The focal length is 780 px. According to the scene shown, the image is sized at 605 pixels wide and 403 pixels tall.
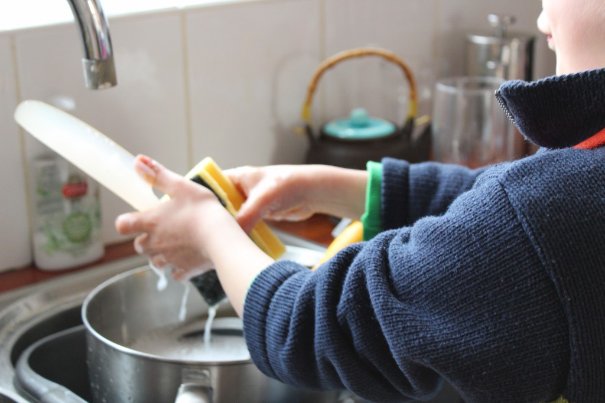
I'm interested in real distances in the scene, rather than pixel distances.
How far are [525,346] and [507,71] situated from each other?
3.30 ft

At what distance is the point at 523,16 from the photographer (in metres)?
1.74

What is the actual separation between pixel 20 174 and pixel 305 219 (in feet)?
1.50

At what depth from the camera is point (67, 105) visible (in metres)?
1.06

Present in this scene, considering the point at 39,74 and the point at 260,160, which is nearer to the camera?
the point at 39,74

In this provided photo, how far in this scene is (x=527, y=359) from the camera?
0.59 m

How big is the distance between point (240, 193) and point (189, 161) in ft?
1.03

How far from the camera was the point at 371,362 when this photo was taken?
641 mm

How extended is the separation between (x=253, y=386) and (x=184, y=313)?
27cm

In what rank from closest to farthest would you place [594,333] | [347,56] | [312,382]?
[594,333]
[312,382]
[347,56]

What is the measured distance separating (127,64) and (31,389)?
0.49m

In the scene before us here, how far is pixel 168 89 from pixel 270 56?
0.20 m

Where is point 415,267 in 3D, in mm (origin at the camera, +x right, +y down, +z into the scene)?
(89, 52, 615)

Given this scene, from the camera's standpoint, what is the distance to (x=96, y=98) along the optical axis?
109 cm

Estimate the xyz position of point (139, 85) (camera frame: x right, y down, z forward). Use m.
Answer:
(-0.24, -0.17, 1.13)

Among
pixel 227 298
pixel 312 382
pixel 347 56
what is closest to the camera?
pixel 312 382

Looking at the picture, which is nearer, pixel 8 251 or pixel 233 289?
pixel 233 289

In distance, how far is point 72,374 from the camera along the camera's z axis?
3.32 ft

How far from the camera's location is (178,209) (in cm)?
83

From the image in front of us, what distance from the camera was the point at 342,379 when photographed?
65cm

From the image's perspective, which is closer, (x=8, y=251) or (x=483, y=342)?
(x=483, y=342)

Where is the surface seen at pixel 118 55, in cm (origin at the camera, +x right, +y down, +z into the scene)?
(-26, -21, 110)

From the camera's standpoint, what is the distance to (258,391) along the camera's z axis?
2.55 feet
